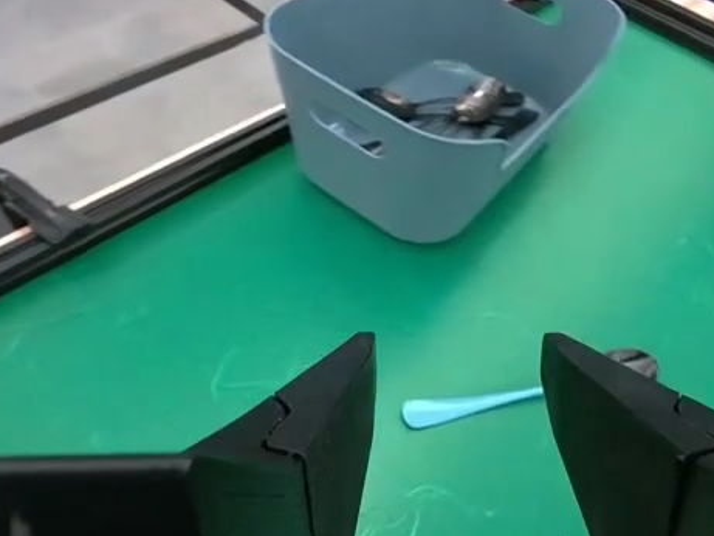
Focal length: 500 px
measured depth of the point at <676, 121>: 50 cm.
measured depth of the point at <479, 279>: 36 cm.
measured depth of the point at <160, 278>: 35 cm.
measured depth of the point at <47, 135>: 160 cm.
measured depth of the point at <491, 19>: 46 cm.
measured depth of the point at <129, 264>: 35 cm.
